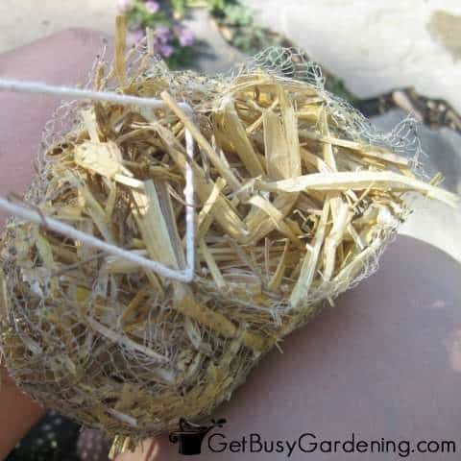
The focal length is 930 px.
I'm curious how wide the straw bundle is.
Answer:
9.9 centimeters.
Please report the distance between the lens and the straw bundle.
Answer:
28.1 centimeters.
